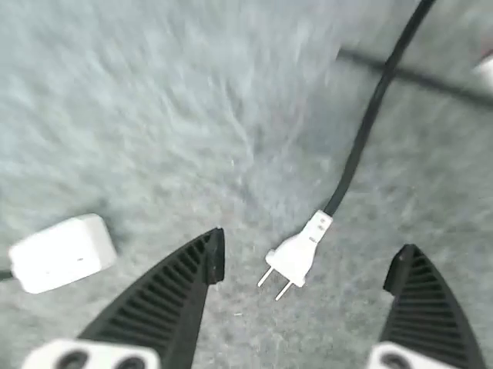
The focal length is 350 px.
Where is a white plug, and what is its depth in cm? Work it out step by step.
Position in the image: (291, 259)
Edges: (279, 247), (312, 261)
Apparent size = sqrt((312 - 279)^2 + (261 - 247)^2) = 36 px
True size ≈ 1.9 cm
Depth = focal length * true size / apparent size = 350 * 1.9 / 36 = 18.5 cm
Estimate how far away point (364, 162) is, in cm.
18.1
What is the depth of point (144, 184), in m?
0.20
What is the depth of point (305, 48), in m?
0.18
